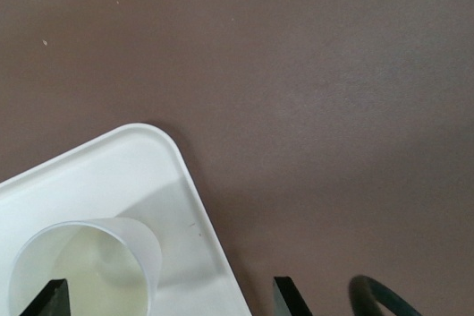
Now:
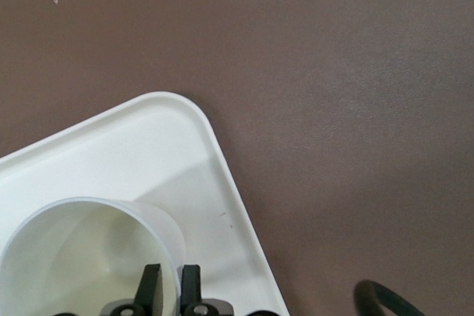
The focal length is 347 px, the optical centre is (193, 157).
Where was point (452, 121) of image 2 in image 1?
[383, 141]
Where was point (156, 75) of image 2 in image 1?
[133, 107]
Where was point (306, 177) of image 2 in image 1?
[262, 192]
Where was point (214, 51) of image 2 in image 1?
[182, 85]
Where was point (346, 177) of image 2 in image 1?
[295, 191]
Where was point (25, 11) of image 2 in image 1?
[18, 52]
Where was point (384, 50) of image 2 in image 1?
[325, 82]
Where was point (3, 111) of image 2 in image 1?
[2, 140]
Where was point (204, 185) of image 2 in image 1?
[176, 201]
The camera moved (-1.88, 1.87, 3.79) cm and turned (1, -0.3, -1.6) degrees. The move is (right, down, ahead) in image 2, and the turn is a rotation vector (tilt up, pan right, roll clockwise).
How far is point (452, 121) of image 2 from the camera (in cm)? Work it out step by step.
Match in image 1: (383, 141)
Lens distortion: small
Corrected for the turn = (383, 141) rotated by (-1, 0.3, 1.6) degrees = (386, 152)
Disparity in x = 386 - 452 = -66 px
Pixels from centre = 386 - 193 = 193 px
Depth = (focal length * move right - pixels from centre * move ahead) / disparity = (347 * (-1.88) - 193 * 3.79) / (-66) = (-652.36 - 731.47) / (-66) = -1383.83 / (-66) = 21.0 cm
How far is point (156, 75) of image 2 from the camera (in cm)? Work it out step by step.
Match in image 1: (133, 107)
Lens distortion: small
Corrected for the turn = (133, 107) rotated by (-1, 0.3, 1.6) degrees = (136, 112)
Disparity in y = 112 - 75 = 37 px
Pixels from centre = 112 - 157 = -45 px
Depth = (focal length * move down - pixels from centre * move ahead) / disparity = (347 * 1.87 - (-45) * 3.79) / 37 = (648.89 - (-170.55)) / 37 = 819.44 / 37 = 22.1 cm
